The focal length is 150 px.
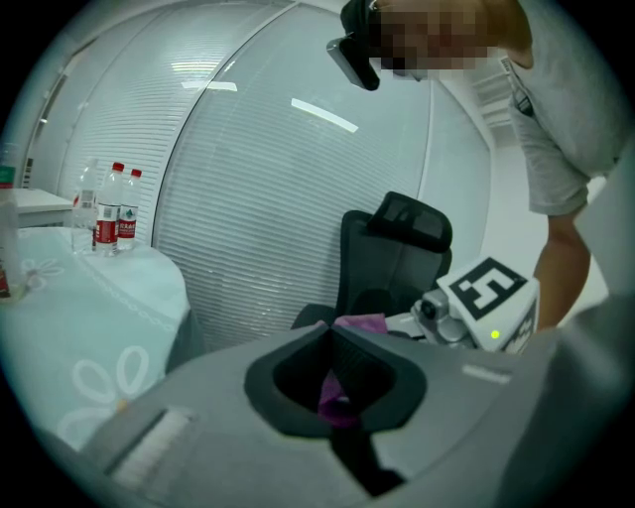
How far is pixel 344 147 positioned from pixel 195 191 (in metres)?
0.62

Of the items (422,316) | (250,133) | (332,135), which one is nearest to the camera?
(422,316)

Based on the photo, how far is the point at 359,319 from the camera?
155 mm

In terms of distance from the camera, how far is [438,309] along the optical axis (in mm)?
112

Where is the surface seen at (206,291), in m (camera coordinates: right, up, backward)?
(-0.456, -0.154, -0.516)

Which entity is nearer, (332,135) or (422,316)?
(422,316)

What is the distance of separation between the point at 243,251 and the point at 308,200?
31.4 cm

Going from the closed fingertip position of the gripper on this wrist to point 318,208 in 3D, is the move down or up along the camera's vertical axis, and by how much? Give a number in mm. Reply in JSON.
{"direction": "up", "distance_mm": 230}

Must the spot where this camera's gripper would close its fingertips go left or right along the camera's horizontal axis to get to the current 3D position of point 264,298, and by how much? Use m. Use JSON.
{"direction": "left", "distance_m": 0.234}

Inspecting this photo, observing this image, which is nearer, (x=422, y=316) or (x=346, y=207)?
(x=422, y=316)

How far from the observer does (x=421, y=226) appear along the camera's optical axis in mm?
544

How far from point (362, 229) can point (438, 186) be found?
64.8 centimetres

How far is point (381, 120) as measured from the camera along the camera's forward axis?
55.9 centimetres

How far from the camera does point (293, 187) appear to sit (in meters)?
0.54

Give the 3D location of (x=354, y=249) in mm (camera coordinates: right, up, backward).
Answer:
(135, 15, -559)

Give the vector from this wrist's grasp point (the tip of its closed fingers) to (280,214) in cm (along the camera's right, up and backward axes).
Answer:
(-15.4, 20.0, -43.4)

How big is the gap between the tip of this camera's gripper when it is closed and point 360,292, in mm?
465

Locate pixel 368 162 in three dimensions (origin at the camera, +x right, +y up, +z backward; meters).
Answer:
(0.220, 0.407, -0.588)

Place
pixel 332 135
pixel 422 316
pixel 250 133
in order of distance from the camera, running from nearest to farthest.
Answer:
pixel 422 316
pixel 250 133
pixel 332 135

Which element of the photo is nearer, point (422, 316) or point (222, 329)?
point (422, 316)

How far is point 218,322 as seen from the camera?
54.9 centimetres

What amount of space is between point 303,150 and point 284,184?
0.16 meters

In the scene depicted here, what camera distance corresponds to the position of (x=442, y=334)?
0.332ft

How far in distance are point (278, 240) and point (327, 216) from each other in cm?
21.8

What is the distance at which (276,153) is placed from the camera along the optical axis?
1.618ft

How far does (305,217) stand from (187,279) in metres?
0.54

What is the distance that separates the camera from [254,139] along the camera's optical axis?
460 mm
